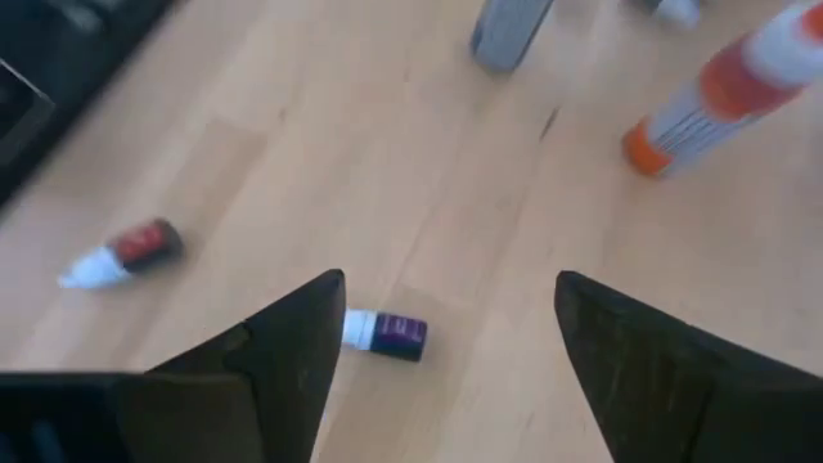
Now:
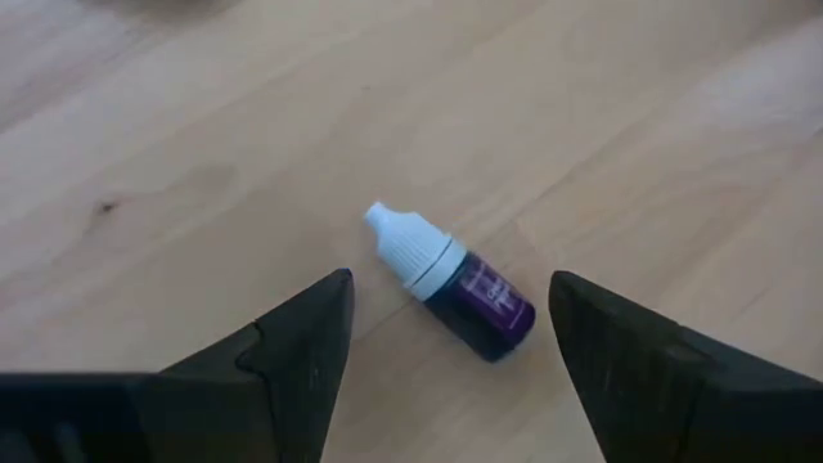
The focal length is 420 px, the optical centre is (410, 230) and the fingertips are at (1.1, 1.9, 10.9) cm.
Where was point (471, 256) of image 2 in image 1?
[380, 314]
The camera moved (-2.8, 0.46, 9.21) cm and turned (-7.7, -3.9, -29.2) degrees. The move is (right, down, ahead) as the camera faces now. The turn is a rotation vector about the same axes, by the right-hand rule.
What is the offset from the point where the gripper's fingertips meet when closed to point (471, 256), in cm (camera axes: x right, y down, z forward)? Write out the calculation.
In image 1: (380, 314)
Lens distortion: small
With the camera's turn undone = (380, 314) rotated by (7.7, 3.9, 29.2) degrees = (385, 241)
Shift in x = 385 - 471 = -86 px
Pixels from centre = 385 - 410 = -25 px
Depth = (focal length · move right - pixels from centre · move ahead) / shift = (420 · (-2.8) - (-25) · 9.21) / (-86) = (-1176 - (-230.25)) / (-86) = -945.75 / (-86) = 11.0 cm
Right of the camera = (x - centre x) · depth / focal length = (471 - 410) · 11.0 / 420 = 1.6 cm
Down from the camera = (y - centre y) · depth / focal length = (256 - 230) · 11.0 / 420 = 0.7 cm
Offset = (right, down, depth) - fingertips = (1.6, 0.7, 11.0) - (1.1, 1.9, 10.9) = (0.5, -1.2, 0.1) cm
Is that point where the fingertips would close? maybe
